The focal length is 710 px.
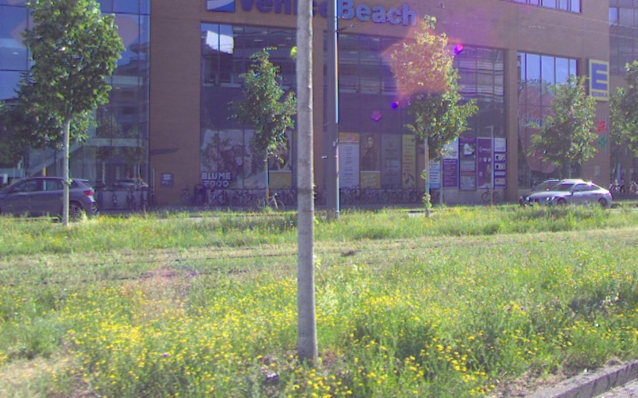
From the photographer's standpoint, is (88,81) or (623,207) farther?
(623,207)

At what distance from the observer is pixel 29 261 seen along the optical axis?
41.0 ft

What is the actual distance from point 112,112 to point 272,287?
33.7 metres

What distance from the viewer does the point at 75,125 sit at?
28954mm

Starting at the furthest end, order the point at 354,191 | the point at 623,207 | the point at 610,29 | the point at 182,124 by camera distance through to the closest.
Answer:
1. the point at 610,29
2. the point at 354,191
3. the point at 182,124
4. the point at 623,207

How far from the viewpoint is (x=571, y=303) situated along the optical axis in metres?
7.32

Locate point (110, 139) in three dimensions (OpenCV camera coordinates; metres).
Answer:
(-10.84, -2.98, 36.69)

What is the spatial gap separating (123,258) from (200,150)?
2940cm

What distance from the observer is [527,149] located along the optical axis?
51.3m

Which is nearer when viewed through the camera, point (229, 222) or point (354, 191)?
point (229, 222)

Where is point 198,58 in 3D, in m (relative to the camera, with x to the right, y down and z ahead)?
(-7.11, -7.97, 41.27)

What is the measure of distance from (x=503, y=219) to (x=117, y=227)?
35.7ft

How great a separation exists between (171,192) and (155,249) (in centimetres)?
2704

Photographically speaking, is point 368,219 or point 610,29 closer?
point 368,219

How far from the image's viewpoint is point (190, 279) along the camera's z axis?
10.5m

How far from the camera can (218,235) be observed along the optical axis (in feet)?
53.4

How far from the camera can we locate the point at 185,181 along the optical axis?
4110 centimetres

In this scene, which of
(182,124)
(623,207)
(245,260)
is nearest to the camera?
(245,260)

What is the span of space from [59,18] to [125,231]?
536 centimetres

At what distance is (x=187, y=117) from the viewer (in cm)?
4101

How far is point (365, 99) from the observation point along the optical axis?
148 ft

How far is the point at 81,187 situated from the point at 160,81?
16.1 metres

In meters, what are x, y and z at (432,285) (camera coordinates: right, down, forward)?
(1.22, 0.89, 7.65)
